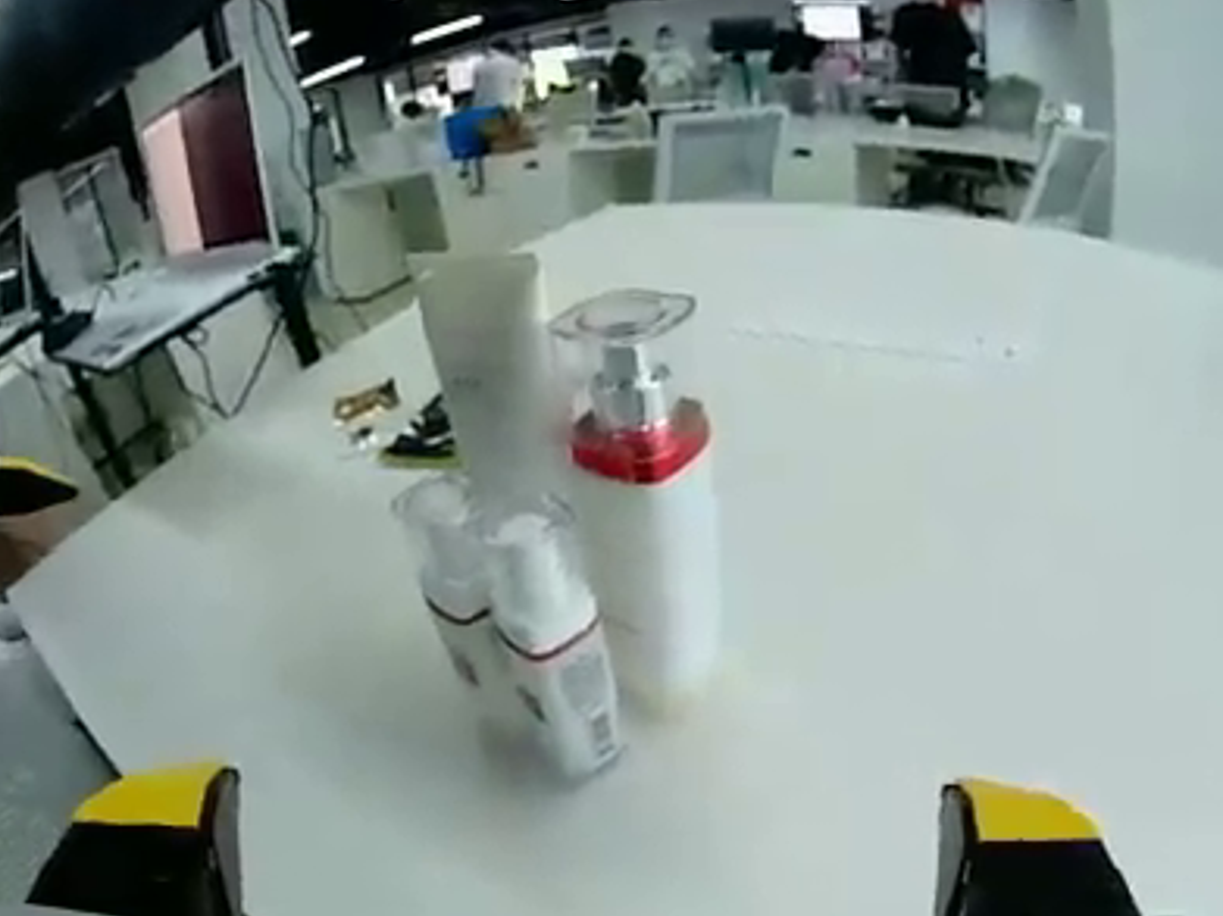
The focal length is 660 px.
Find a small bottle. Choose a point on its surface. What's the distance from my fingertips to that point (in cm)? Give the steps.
Where the fingertips would meet: at (618, 749), depth ≈ 12.8 cm
Small bottle: at (545, 614), depth ≈ 19.4 cm
Ahead = object depth - fingertip depth = 19.4 - 12.8 = 6.6 cm
Right of the fingertips ≈ -1.7 cm
Down from the fingertips ≈ -1.5 cm
Straight-line distance = √(ahead² + right² + down²) = √(6.6² + (-1.7)² + (-1.5)²) = 7.0 cm
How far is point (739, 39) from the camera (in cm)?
488.0
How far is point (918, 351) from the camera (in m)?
0.505
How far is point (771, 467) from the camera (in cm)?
40.2
